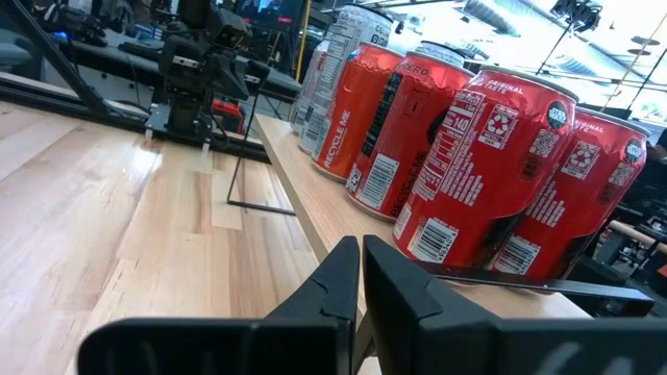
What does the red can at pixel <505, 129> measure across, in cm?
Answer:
6.2 cm.
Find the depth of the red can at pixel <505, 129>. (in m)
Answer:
0.173 m.
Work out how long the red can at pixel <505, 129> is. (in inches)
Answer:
4.5 in.
